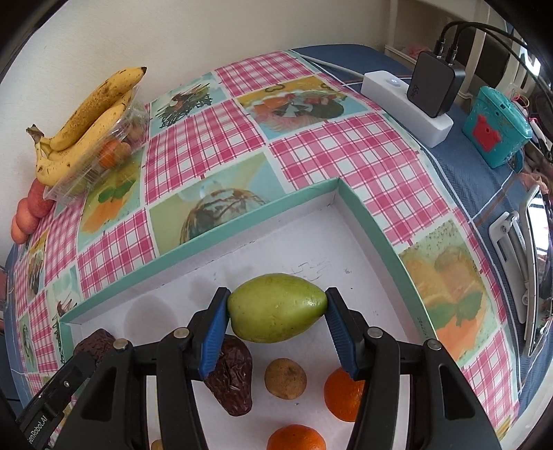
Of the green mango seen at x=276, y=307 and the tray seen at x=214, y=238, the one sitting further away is the tray.
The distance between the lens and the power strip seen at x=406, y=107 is 15.3 centimeters.
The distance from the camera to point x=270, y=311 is 9.3 centimeters.
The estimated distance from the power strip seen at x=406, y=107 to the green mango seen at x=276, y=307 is 21.8 centimeters.
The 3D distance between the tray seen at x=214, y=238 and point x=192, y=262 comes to 2.6 centimeters.
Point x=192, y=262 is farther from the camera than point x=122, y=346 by 7.5 centimeters.
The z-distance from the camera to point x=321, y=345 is 11.3 centimeters.
